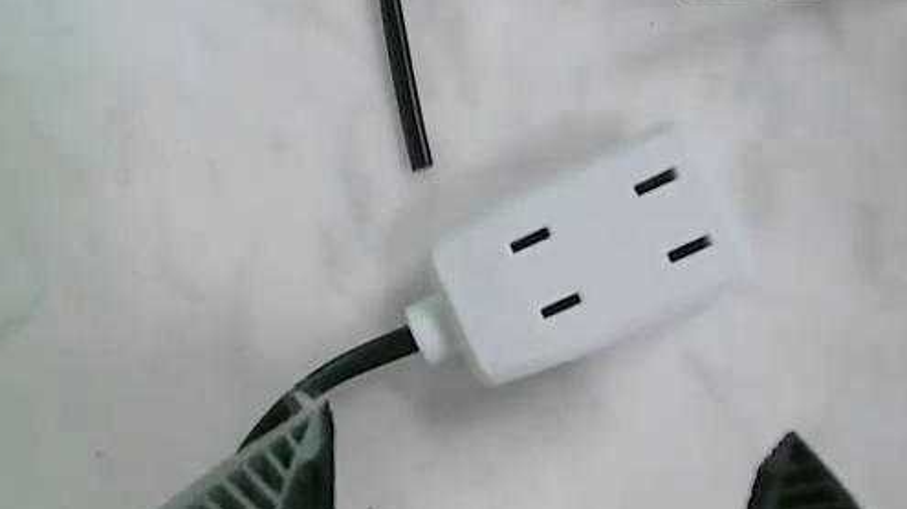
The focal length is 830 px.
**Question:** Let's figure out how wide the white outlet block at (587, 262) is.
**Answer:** 2.8 cm

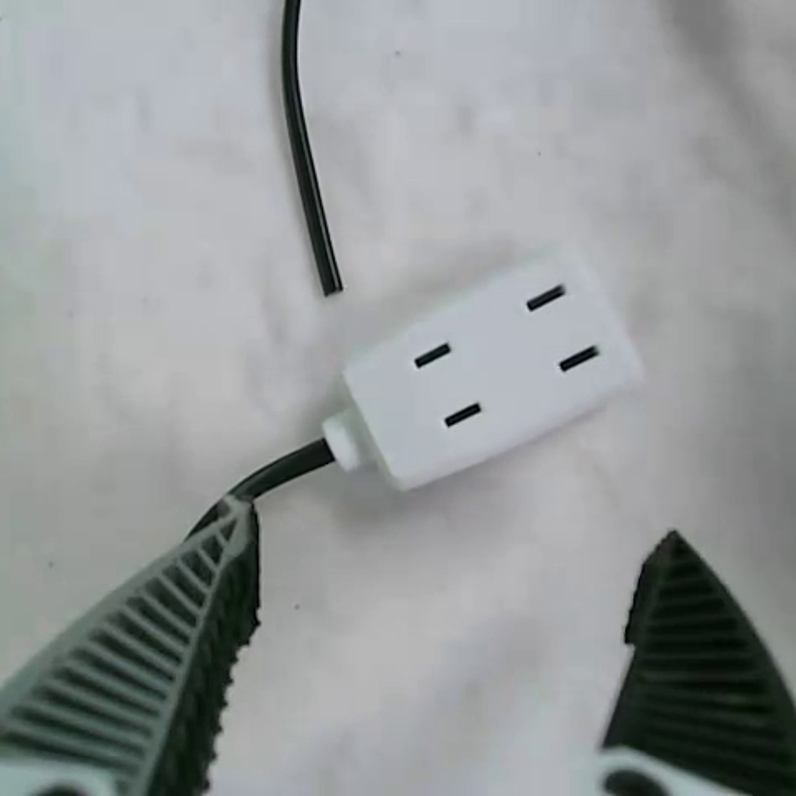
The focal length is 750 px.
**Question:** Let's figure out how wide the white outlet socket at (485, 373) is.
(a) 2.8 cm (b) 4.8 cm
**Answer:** (a) 2.8 cm

